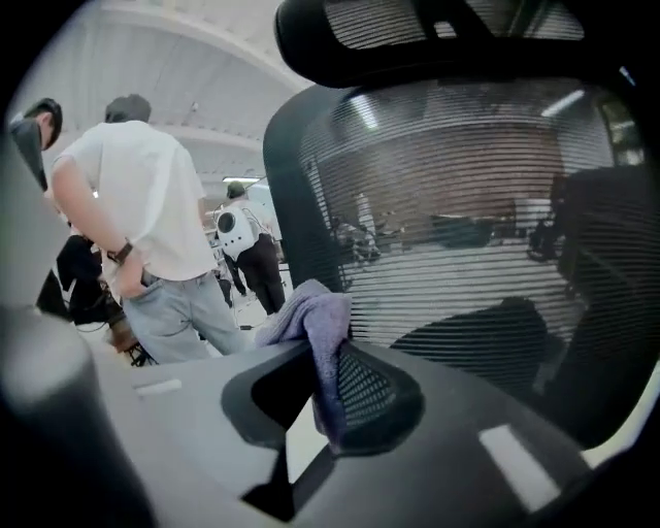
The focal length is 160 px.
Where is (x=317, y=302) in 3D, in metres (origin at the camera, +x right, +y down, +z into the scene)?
(-0.008, 0.027, 0.092)

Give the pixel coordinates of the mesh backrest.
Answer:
[465, 206]

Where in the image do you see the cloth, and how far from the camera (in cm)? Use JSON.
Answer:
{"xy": [315, 316], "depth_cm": 9.1}

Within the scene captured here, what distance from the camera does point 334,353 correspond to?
0.087 m

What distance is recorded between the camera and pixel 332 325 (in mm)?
90

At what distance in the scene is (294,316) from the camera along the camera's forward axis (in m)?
0.094

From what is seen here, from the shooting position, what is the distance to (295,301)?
0.095 m

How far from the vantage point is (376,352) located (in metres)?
0.076

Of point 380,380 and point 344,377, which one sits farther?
point 344,377

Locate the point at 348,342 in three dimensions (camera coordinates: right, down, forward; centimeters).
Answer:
(1.1, 5.3, 8.9)

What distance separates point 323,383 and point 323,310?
0.049 meters

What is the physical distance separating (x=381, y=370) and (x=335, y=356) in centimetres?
3.6

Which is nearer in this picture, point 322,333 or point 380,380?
point 380,380

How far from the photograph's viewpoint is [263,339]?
98mm

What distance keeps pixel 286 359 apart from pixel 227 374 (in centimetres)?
2.9

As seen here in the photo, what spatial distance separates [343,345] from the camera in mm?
86

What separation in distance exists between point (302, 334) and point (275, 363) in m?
0.032

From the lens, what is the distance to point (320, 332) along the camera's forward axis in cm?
8.8
